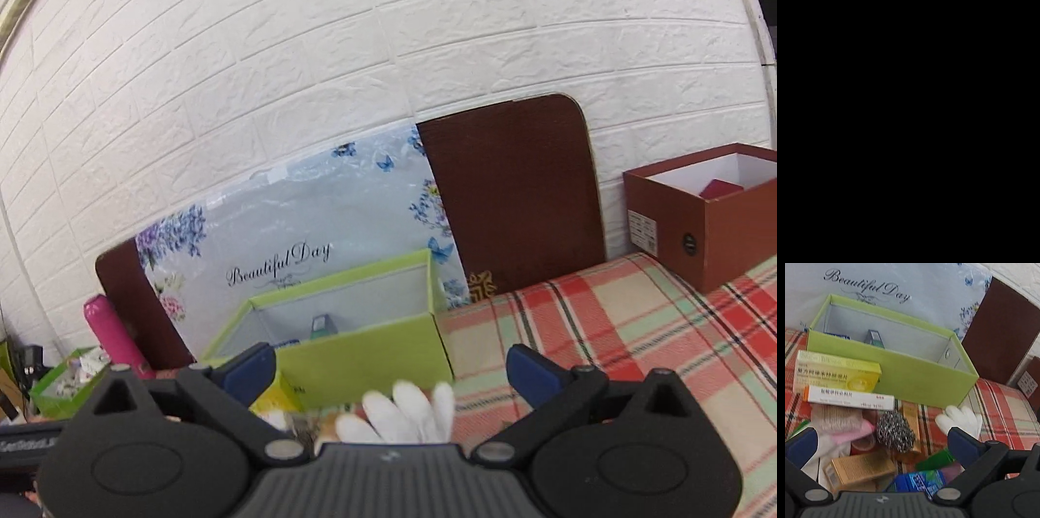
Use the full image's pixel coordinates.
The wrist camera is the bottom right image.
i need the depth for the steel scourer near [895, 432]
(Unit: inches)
about 10.0 in
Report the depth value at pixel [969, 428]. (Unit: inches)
about 12.1 in
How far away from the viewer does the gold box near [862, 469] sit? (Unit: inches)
about 8.9 in
